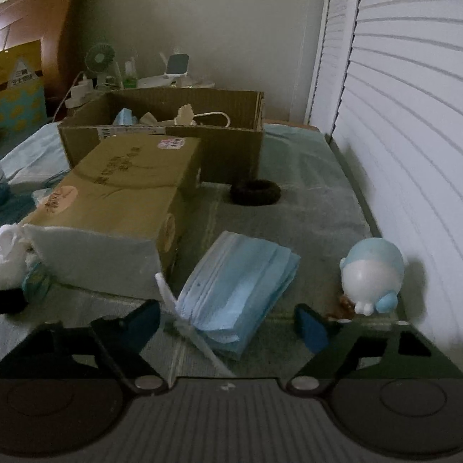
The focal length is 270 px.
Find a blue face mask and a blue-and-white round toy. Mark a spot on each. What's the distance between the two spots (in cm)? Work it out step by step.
Blue face mask: at (239, 279), depth ≈ 15.3 cm
Blue-and-white round toy: at (372, 269), depth ≈ 14.8 cm
Offset across the image ≈ 8.3 cm
Depth offset = 15.3 − 14.8 = 0.5 cm
Total distance = √(offset across the image² + depth offset²) = √(8.3² + 0.5²) = 8.3 cm
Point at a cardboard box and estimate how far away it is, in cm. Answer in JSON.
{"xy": [232, 150], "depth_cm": 23.8}
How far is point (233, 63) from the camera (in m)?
0.774
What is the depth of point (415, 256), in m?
0.176
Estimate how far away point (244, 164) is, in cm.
24.9
